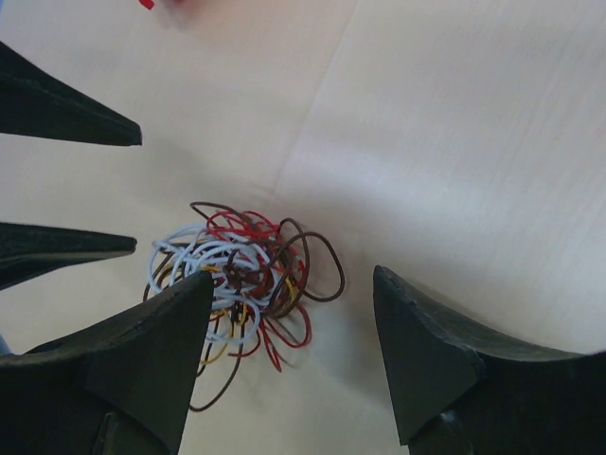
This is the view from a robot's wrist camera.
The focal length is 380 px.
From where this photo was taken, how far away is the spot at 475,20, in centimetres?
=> 16.4 cm
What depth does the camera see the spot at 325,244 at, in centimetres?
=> 19.0 cm
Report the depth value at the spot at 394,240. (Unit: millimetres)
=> 171 mm
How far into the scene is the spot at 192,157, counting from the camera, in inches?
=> 9.9 in
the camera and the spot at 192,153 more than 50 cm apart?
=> No
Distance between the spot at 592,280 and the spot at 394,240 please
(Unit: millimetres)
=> 74 mm
